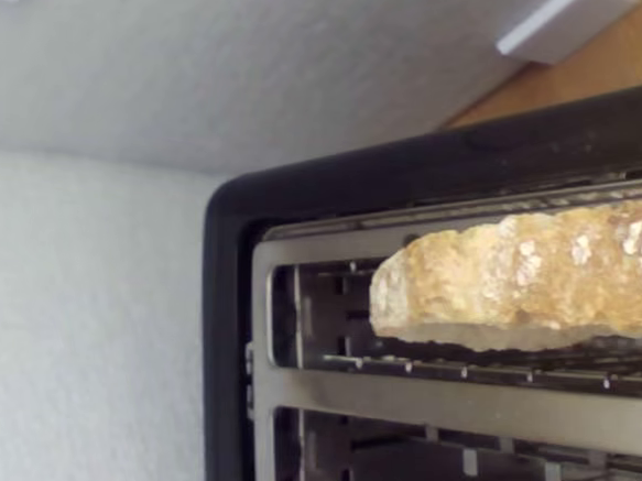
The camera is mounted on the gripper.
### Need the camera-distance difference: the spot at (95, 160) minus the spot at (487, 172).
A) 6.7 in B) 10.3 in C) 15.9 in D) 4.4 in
B

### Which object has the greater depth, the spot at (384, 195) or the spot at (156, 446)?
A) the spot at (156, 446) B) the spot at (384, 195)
A

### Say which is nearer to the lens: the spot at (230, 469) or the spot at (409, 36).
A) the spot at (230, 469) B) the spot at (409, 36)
A

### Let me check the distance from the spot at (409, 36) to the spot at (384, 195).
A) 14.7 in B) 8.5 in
B

